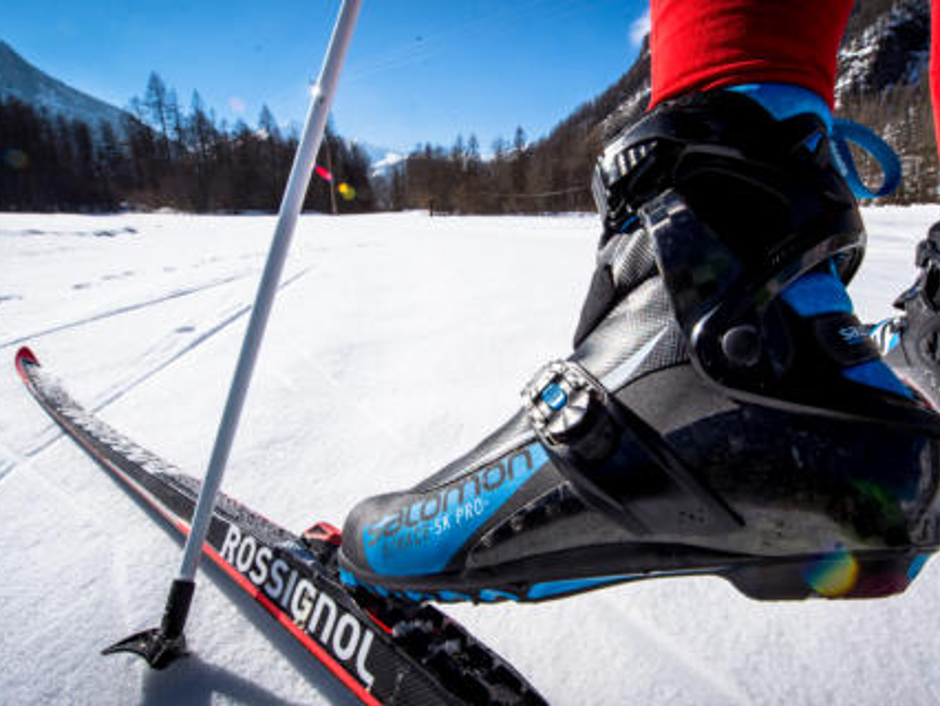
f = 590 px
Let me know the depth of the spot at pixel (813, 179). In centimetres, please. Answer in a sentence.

In camera coordinates, the spot at pixel (813, 179) has a depth of 32.0cm.

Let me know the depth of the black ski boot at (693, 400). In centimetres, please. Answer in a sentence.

In camera coordinates, the black ski boot at (693, 400) has a depth of 31.3cm.

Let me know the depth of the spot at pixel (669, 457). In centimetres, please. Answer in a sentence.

In camera coordinates, the spot at pixel (669, 457) has a depth of 30.8cm.

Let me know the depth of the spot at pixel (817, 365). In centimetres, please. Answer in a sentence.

In camera coordinates, the spot at pixel (817, 365) has a depth of 30.6cm.

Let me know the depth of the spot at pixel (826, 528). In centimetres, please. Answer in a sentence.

In camera coordinates, the spot at pixel (826, 528) has a depth of 29.2cm.

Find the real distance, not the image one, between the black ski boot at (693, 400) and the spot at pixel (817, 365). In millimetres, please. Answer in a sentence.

From the black ski boot at (693, 400) to the spot at pixel (817, 365) it is 65mm.

